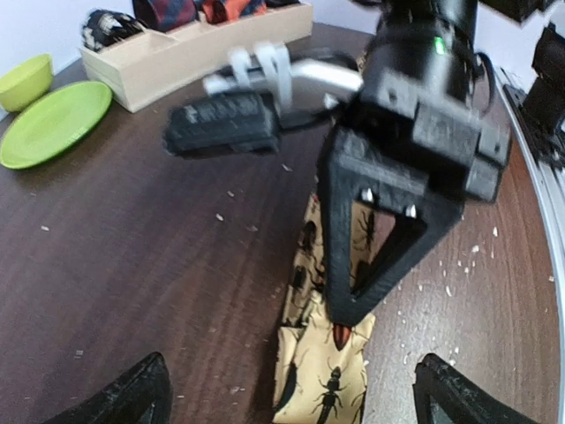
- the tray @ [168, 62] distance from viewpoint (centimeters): 26.9
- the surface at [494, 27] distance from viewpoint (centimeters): 39.1
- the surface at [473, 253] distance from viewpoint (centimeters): 19.3
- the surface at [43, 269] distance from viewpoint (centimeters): 16.6
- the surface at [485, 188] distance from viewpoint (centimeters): 9.6
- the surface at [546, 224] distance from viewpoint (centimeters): 21.3
